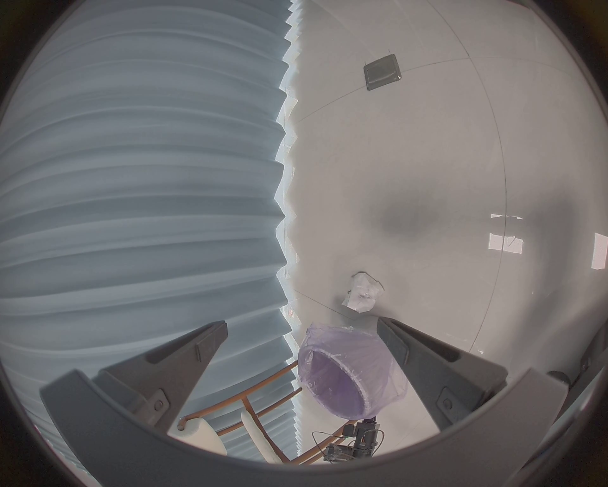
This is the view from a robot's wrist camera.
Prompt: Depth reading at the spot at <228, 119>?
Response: 49.6 cm

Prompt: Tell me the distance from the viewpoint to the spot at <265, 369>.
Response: 72.7 cm

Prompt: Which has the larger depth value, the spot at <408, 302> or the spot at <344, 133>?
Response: the spot at <344, 133>

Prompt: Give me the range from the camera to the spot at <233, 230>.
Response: 65.3 cm

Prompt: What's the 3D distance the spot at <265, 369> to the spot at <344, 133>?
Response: 111.7 cm

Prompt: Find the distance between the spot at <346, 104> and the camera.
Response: 43.8 cm

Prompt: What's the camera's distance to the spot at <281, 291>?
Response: 79.5 cm

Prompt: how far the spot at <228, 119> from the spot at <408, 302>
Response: 86.2 cm

